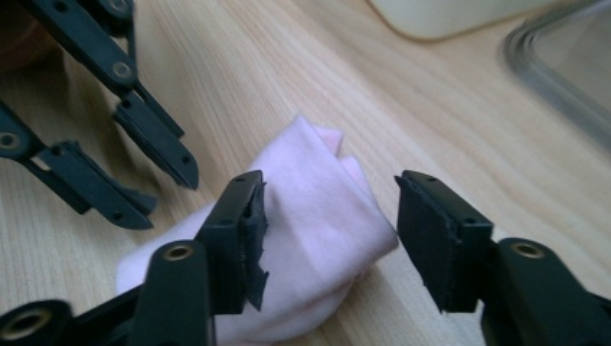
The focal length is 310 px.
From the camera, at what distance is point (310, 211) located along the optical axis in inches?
3.56

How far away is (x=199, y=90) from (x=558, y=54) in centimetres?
20.2

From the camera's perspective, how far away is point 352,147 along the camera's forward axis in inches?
5.81

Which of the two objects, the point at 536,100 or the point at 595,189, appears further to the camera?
the point at 536,100

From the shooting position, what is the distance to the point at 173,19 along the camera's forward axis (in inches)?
7.48

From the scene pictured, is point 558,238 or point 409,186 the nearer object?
point 409,186

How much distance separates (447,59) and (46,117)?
0.212 meters

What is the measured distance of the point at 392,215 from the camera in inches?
5.15

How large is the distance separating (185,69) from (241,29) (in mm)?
44

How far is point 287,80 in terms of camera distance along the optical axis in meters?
0.168

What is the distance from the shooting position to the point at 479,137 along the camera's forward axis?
0.152m

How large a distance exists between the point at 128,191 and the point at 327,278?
74 mm

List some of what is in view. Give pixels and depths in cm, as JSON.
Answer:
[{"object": "cloth", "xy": [317, 209], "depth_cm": 9.0}]

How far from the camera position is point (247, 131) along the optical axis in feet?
0.495

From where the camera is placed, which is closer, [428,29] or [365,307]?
[365,307]

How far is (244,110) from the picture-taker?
15.7cm

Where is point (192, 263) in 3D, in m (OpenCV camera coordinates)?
(-0.022, 0.017, 0.060)

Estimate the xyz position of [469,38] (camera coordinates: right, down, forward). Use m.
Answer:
(0.098, -0.081, 0.187)
